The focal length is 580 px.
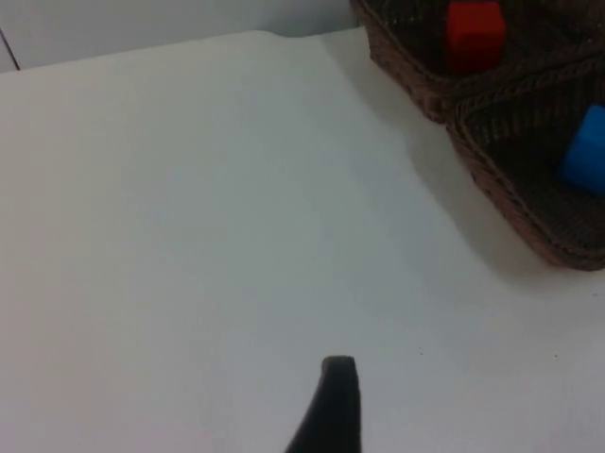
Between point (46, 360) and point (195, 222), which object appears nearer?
point (46, 360)

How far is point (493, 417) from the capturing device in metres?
0.428

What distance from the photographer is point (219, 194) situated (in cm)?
54.9

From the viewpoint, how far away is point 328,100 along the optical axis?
2.054ft

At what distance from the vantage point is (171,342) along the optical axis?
0.460 metres

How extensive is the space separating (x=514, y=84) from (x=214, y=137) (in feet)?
0.966

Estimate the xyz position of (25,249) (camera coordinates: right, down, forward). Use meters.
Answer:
(-0.245, 0.011, 0.510)

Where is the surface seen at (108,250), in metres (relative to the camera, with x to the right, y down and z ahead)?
(-0.173, 0.012, 0.510)

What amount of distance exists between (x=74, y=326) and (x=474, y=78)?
40.8 cm

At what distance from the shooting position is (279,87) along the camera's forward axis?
638 millimetres

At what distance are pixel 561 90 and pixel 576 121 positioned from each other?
4.7 centimetres

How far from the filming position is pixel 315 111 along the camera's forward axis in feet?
2.018

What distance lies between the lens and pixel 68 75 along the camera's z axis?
0.645m

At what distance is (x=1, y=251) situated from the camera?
1.668 ft

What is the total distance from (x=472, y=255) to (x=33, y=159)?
1.398 ft

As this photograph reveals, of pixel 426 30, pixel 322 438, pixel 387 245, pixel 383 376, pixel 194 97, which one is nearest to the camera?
pixel 322 438

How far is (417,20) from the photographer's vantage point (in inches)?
26.20

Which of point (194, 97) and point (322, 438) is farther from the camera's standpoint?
point (194, 97)

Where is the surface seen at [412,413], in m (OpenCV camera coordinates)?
(0.078, 0.130, 0.428)

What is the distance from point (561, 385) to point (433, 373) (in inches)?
3.76

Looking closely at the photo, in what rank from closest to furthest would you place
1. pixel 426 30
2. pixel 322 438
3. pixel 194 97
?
pixel 322 438 → pixel 194 97 → pixel 426 30

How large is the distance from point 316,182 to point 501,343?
0.726ft

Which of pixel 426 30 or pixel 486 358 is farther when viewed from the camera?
pixel 426 30
